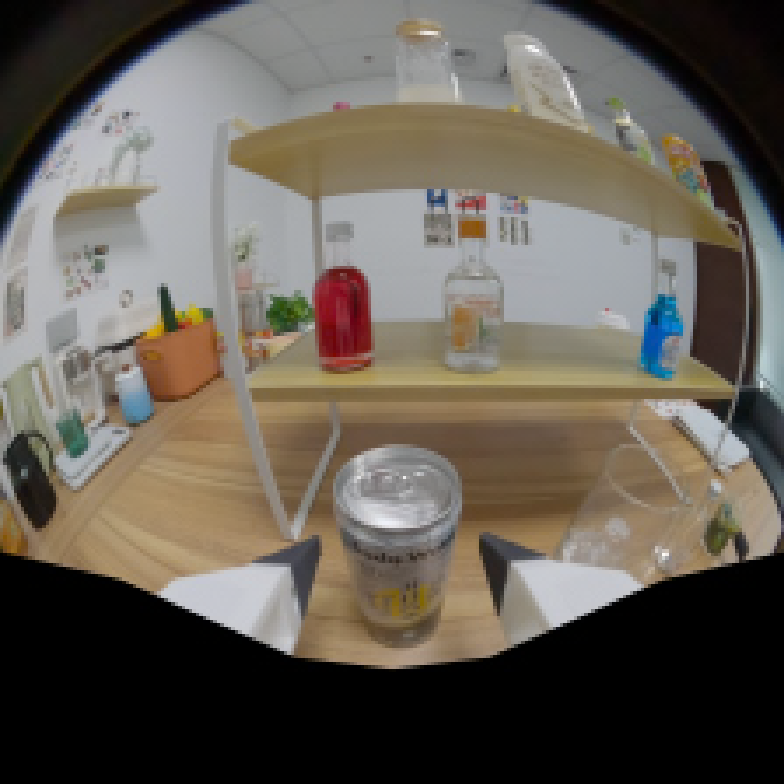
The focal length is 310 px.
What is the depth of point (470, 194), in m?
1.590
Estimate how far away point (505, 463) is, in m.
0.351
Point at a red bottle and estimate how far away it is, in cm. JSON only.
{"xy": [341, 295], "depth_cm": 18.0}
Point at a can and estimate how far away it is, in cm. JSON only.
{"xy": [397, 509], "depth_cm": 11.0}
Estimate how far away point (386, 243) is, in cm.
177.9
